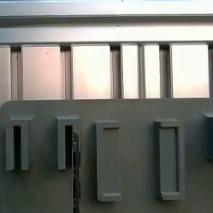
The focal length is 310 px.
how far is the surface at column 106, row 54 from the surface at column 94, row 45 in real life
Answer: roughly 1.2 cm
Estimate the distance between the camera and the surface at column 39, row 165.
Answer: roughly 22.7 cm
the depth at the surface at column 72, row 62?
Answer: roughly 24.1 cm
